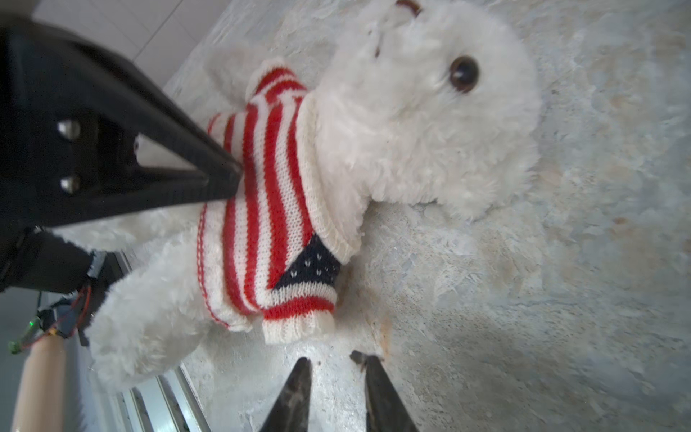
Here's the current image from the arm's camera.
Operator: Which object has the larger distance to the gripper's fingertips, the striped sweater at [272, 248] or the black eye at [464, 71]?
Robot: the black eye
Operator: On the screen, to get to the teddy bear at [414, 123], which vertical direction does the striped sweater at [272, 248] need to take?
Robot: up
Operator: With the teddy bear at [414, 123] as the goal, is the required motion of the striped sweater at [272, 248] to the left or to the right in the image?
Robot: right
